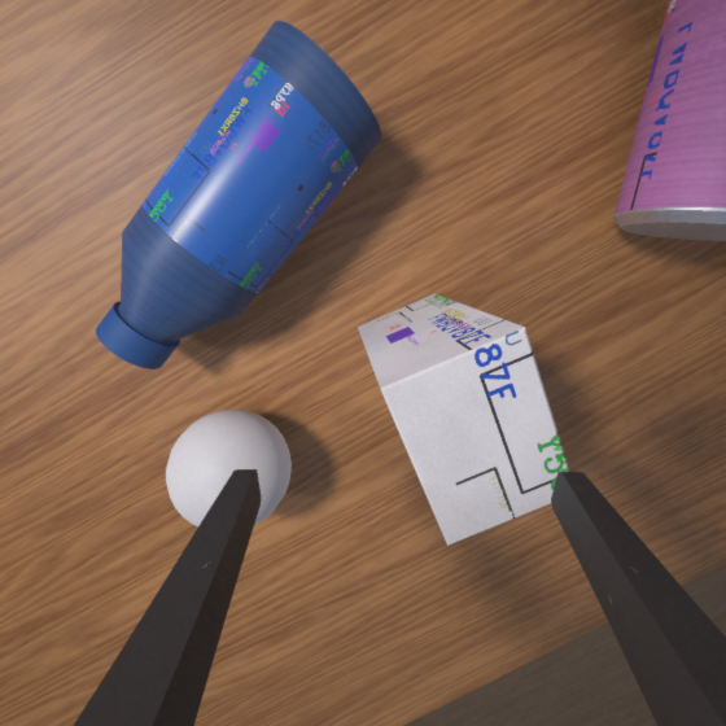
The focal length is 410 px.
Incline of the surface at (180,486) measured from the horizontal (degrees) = 36
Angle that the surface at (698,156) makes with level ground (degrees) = 53
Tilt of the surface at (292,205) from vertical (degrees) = 46
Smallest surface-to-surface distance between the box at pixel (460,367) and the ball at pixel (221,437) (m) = 0.054
